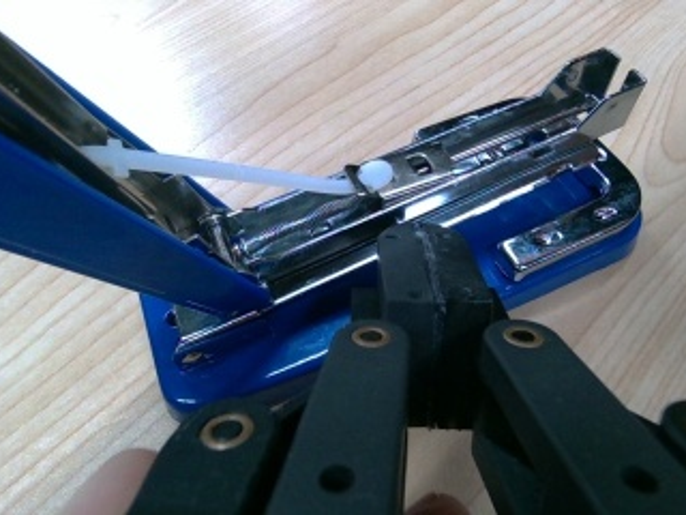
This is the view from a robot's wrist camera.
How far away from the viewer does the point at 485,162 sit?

Roughly 11.2 cm.

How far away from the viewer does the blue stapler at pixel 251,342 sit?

Roughly 10.7 cm.

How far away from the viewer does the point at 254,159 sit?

Roughly 15.6 cm.

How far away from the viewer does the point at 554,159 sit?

Roughly 11.3 cm.

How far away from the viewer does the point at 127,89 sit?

Roughly 18.2 cm.

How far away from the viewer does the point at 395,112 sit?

Roughly 16.5 cm.

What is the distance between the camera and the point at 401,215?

Roughly 10.3 cm.

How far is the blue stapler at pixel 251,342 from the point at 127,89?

Roughly 12.8 cm.

